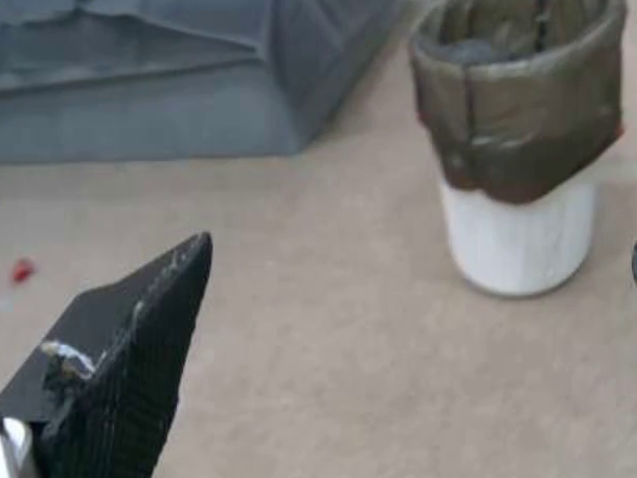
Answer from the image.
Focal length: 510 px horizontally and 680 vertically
the point at (65, 22) z distance from camera - 1.208 metres
depth of the point at (559, 414) - 0.528 metres
closer: the point at (237, 407) or the point at (114, 130) - the point at (237, 407)
depth at the point at (204, 177) - 1.195 metres
viewer distance to the point at (74, 245) - 1.145 metres
